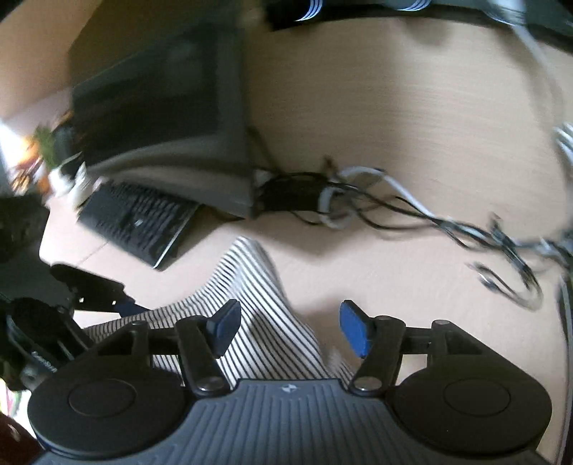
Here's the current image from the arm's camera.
Operator: Locate a keyboard with one point. If it isn't there, say 'none'.
Robot: column 136, row 222
